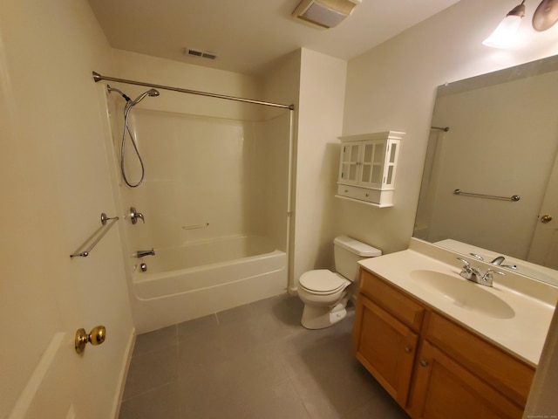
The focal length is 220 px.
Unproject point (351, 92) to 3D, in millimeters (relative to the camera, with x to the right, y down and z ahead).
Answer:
(663, -1060, 2004)

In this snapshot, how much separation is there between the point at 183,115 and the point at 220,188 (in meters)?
0.86

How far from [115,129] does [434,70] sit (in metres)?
2.38

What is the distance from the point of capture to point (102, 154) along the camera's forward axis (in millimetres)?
1335

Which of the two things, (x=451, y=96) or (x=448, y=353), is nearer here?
(x=448, y=353)

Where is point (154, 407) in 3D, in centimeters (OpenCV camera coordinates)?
(-71, 112, 125)

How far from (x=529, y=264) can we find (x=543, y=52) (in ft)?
3.27

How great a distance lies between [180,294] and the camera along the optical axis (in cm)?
184

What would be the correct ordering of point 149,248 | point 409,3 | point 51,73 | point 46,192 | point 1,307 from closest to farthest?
point 1,307
point 46,192
point 51,73
point 409,3
point 149,248

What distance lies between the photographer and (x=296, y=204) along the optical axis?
210 centimetres

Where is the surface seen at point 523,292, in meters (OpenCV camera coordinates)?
(1.21, 0.41, 1.09)

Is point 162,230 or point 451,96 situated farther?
point 162,230

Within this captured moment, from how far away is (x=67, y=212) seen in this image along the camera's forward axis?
847 millimetres

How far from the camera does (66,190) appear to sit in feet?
2.80

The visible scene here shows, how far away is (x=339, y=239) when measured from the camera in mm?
2047

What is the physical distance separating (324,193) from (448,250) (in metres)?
1.11

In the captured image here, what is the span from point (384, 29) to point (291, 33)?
0.65 meters

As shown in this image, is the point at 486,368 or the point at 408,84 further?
the point at 408,84

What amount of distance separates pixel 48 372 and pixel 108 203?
3.96 ft

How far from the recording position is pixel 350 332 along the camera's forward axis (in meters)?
1.84

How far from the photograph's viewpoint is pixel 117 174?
1.56 meters

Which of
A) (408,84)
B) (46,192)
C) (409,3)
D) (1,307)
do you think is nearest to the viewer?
(1,307)

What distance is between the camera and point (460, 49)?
4.18 feet
